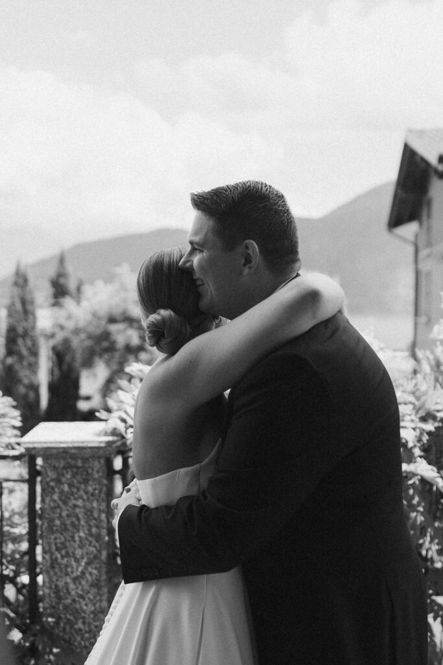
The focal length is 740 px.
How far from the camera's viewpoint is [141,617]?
5.13 ft

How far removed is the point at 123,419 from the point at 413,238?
768 inches

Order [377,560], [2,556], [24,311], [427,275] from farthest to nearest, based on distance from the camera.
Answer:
1. [24,311]
2. [427,275]
3. [2,556]
4. [377,560]

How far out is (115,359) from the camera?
30.2 meters

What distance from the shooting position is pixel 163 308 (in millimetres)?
1605

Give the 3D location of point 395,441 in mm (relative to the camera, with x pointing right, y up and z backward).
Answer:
(365, -229, -1555)

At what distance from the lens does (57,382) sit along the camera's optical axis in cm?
3020

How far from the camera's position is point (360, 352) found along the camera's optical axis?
4.91ft

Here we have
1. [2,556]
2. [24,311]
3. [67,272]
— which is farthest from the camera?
[67,272]

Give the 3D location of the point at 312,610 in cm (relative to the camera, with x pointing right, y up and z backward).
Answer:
(18, -55, -148)

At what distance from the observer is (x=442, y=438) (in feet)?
11.2

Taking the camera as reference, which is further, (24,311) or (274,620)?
(24,311)

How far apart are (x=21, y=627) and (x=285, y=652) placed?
2.31 metres

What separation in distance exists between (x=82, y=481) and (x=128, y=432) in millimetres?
301

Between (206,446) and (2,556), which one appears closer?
(206,446)

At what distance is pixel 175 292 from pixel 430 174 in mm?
17113

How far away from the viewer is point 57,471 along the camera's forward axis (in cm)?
332

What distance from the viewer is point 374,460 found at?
149cm

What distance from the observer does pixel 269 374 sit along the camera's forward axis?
1375 mm

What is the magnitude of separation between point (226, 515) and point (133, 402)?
6.50 ft

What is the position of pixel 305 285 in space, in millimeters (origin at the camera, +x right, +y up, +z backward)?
(167, 93, -1475)

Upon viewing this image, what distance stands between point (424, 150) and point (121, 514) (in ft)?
50.6
